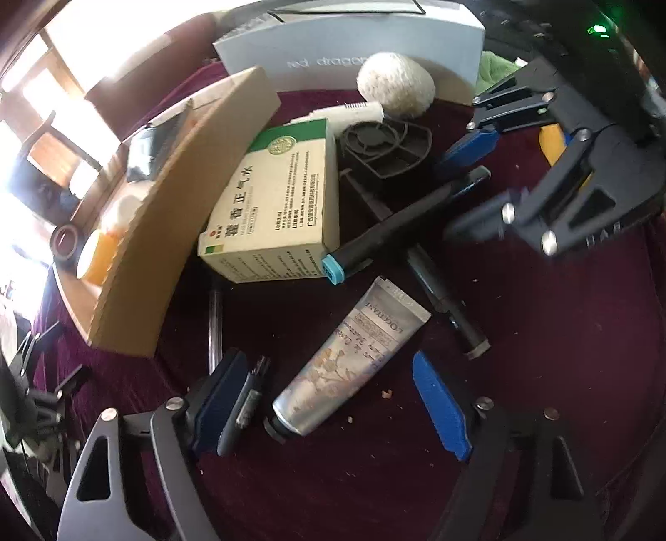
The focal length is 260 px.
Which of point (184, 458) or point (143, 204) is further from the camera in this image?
point (143, 204)

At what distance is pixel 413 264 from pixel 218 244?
104 millimetres

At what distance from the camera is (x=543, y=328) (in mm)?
116

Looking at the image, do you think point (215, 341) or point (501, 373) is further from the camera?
point (215, 341)

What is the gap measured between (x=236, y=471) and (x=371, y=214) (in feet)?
0.591

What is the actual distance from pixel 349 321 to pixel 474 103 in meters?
0.171

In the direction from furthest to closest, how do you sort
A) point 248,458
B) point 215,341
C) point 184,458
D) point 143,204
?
point 215,341, point 248,458, point 143,204, point 184,458

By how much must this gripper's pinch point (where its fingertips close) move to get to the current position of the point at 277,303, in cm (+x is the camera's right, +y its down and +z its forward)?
(-3.2, -2.2, 2.1)

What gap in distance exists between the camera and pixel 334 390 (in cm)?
11.7

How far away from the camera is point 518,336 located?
0.389ft

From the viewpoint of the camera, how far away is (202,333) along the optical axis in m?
0.153

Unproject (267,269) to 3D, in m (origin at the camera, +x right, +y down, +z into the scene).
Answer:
(-0.034, -0.007, 0.138)

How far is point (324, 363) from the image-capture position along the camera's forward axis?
0.122 metres

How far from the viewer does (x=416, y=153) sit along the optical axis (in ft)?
0.481

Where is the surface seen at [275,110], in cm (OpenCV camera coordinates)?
(-4.3, -13.4, 16.6)

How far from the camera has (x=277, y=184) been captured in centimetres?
13.0

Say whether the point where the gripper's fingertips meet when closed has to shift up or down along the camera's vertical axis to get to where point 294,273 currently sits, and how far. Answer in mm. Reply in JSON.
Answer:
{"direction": "up", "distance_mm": 39}

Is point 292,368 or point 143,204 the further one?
point 292,368

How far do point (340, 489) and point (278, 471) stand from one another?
0.037m

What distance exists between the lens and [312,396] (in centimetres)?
11.5

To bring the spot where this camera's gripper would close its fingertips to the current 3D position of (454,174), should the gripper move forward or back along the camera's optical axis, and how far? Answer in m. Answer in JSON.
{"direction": "forward", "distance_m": 0.024}

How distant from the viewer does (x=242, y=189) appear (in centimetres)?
13.5

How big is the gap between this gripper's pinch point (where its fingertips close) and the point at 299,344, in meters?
0.020

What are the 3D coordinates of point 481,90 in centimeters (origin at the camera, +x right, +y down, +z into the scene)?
(15.6, -19.7, 17.3)

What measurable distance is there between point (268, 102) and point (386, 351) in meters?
0.188

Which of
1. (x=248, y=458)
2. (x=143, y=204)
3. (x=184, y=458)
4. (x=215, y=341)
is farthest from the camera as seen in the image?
(x=215, y=341)

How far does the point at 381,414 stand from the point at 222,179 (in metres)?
0.163
